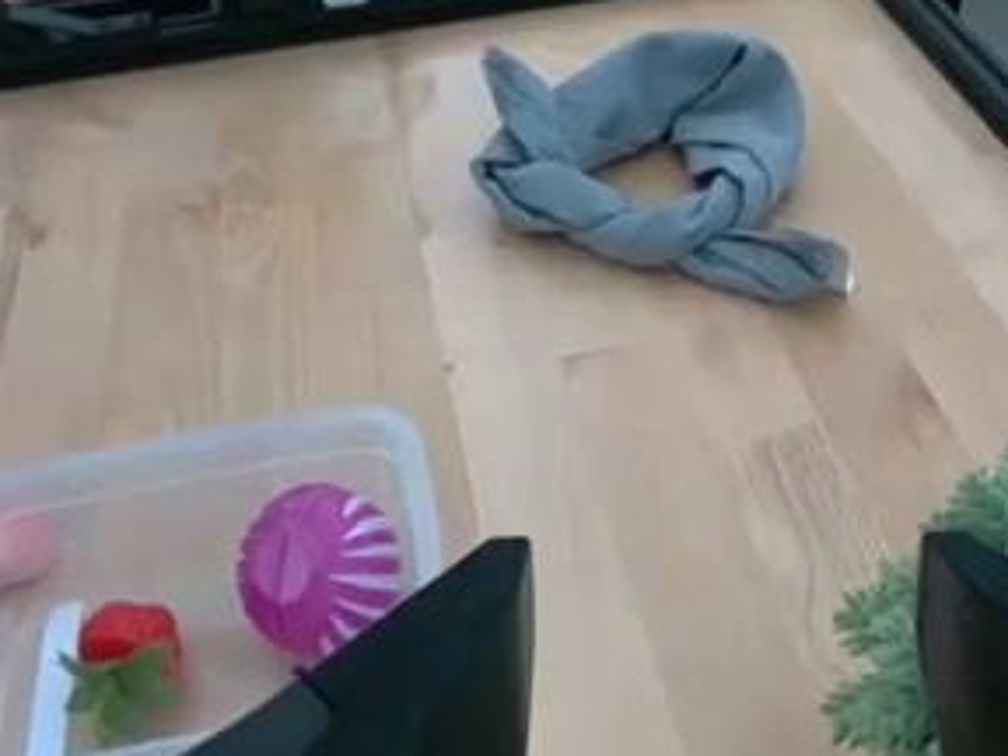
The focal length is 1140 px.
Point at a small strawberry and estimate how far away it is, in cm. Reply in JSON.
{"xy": [124, 673], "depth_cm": 35.1}
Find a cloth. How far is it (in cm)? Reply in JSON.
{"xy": [691, 89], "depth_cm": 56.4}
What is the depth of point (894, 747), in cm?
25.2
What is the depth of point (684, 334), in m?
0.487
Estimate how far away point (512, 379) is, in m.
0.471
